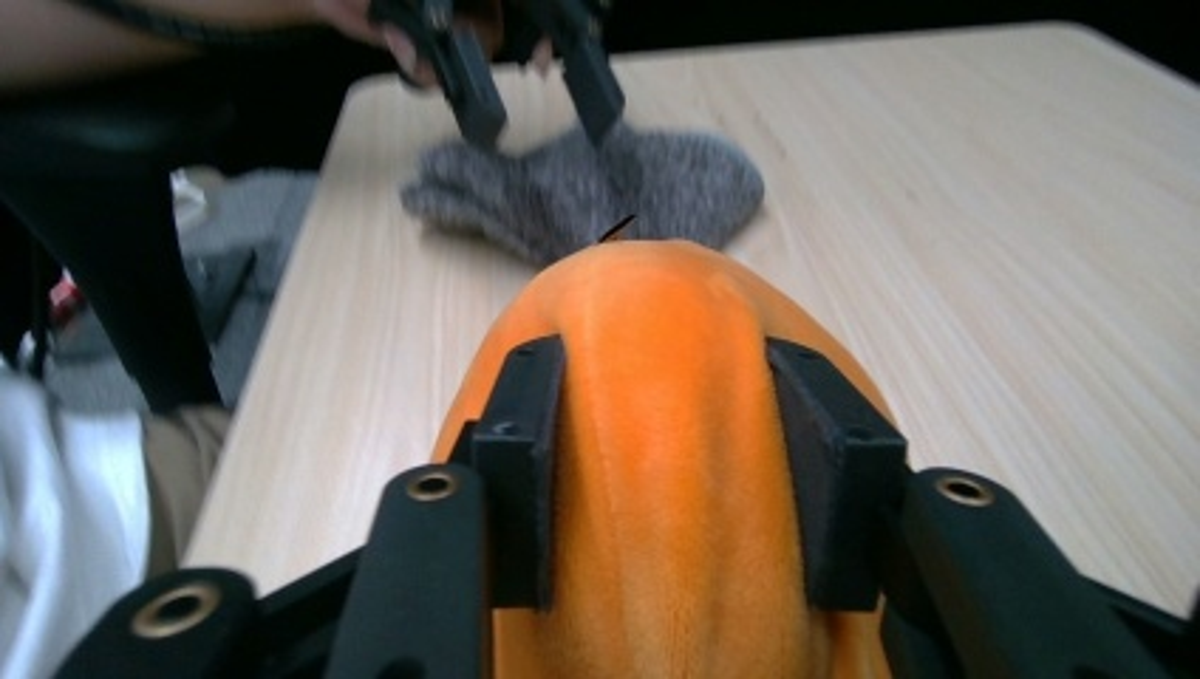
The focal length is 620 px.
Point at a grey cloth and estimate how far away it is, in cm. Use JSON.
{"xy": [539, 202], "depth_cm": 27.9}
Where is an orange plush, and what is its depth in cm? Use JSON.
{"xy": [680, 604], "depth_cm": 7.4}
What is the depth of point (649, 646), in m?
0.072
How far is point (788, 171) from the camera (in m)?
0.371
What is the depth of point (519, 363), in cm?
9.0
